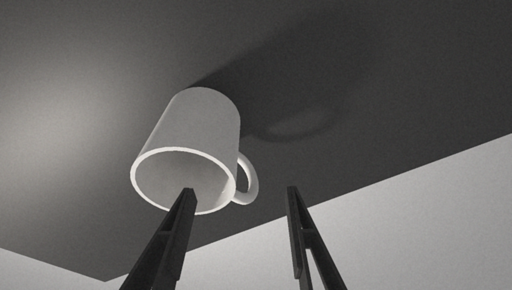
The mug at [201, 134] appears at a camera distance of 6.0 inches.
The gap from the gripper tips to pixel [160, 143] is around 2.6 inches.
Compared with the fingertips, pixel [81, 168] sits off to the side by 8.1 inches to the left.
